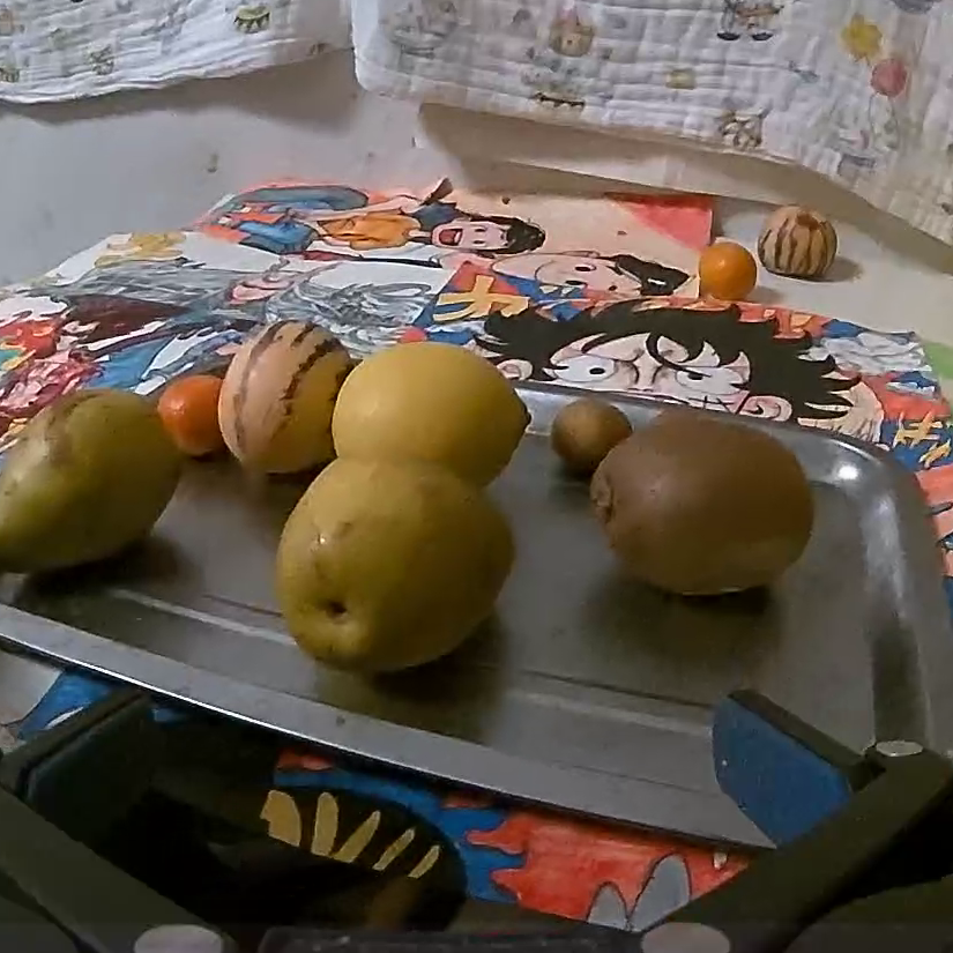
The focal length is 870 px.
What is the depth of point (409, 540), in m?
0.192
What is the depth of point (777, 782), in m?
0.106
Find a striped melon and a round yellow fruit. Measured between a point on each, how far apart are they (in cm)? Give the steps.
Striped melon: at (287, 394), depth ≈ 29.0 cm
Round yellow fruit: at (431, 411), depth ≈ 26.8 cm
Difference across the image ≈ 5.0 cm
Depth difference = 29.0 − 26.8 = 2.2 cm
Total distance = √(difference across the image² + depth difference²) = √(5.0² + 2.2²) = 5.5 cm
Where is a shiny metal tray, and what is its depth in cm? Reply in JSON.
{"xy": [829, 689], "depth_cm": 20.9}
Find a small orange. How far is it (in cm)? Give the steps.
Position in the image: (194, 414)
Edge pixels: (190, 374), (190, 458)
Size in pixels = 458 − 374 = 84 px
Actual size ≈ 3.3 cm
Depth = focal length × actual size / size in pixels = 870 × 3.3 / 84 = 34.2 cm
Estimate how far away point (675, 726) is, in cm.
20.5
